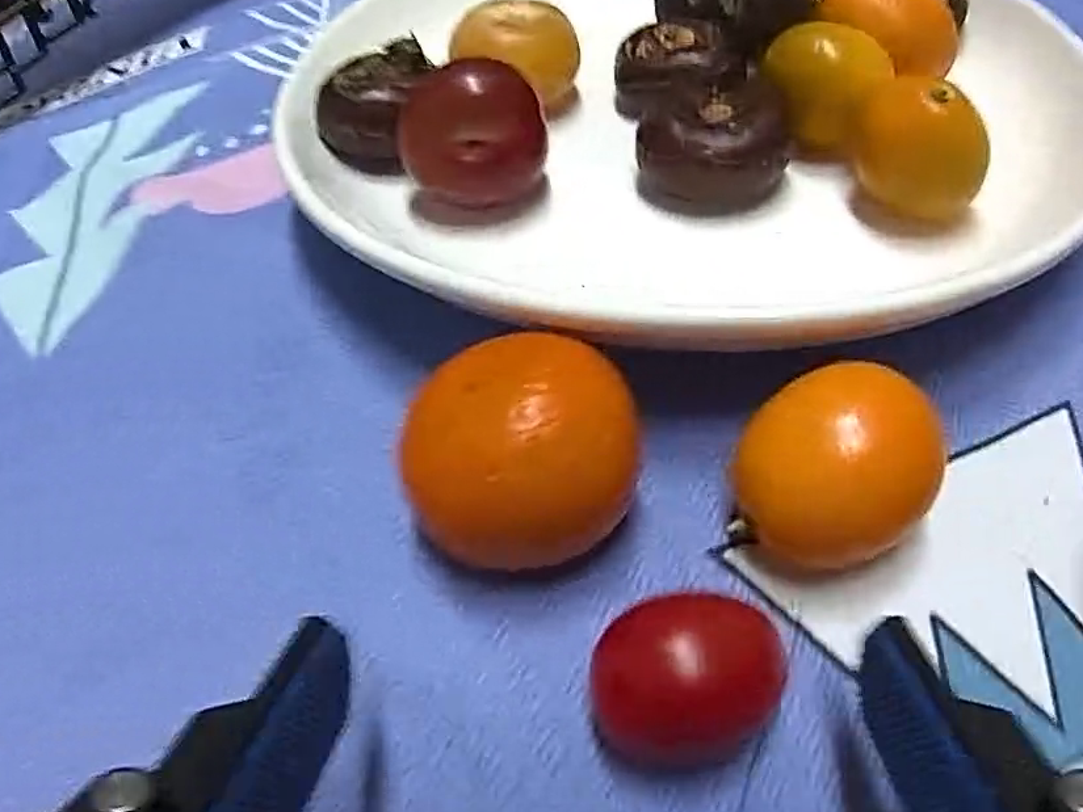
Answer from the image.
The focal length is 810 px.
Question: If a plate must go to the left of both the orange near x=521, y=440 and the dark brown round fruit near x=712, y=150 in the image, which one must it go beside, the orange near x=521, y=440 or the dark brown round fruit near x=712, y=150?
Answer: the orange

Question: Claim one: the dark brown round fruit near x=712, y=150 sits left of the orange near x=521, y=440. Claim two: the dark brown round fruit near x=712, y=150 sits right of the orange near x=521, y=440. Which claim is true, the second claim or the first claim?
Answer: the second claim

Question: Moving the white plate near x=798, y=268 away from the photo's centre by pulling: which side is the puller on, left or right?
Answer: right

